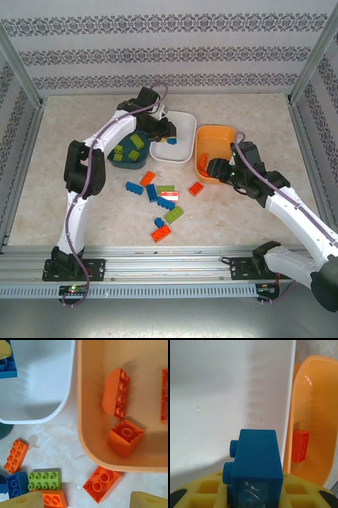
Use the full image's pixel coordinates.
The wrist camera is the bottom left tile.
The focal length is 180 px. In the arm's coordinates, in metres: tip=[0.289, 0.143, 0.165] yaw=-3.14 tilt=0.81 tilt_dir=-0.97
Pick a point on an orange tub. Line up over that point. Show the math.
Orange tub: at (90, 431)
Going straight down, the gripper lands at: (147, 481)
Offset right in the image ≈ -0.054 m
Offset up in the image ≈ 0.061 m
Image right, in the arm's axes = (cos(yaw), sin(yaw)) = (cos(-3.14), sin(-3.14)) = (-1.000, -0.002)
Image up, in the arm's axes = (-sin(yaw), cos(yaw)) = (0.002, -1.000)
Move = offset right · image right + offset up · image up = -0.054 · (-1.000, -0.002) + 0.061 · (0.002, -1.000) = (0.054, -0.061) m
Target = tip + move = (0.289, 0.143) + (0.054, -0.061) = (0.343, 0.082) m
Distance to move = √(0.054² + (-0.061)²) = 0.081 m
Lined up before the move (within 0.02 m)? 0.081 ≥ 0.02, so no
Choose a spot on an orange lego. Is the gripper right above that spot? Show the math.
Orange lego: at (102, 484)
Going straight down, the gripper lands at: (147, 481)
Offset right in the image ≈ -0.053 m
Offset up in the image ≈ -0.004 m
Image right, in the arm's axes = (cos(yaw), sin(yaw)) = (cos(-3.14), sin(-3.14)) = (-1.000, -0.002)
Image up, in the arm's axes = (-sin(yaw), cos(yaw)) = (0.002, -1.000)
Move = offset right · image right + offset up · image up = -0.053 · (-1.000, -0.002) + (-0.004) · (0.002, -1.000) = (0.053, 0.004) m
Target = tip + move = (0.289, 0.143) + (0.053, 0.004) = (0.342, 0.147) m
Distance to move = √(0.053² + 0.004²) = 0.053 m
Lined up (within 0.02 m)? 0.053 ≥ 0.02, so no
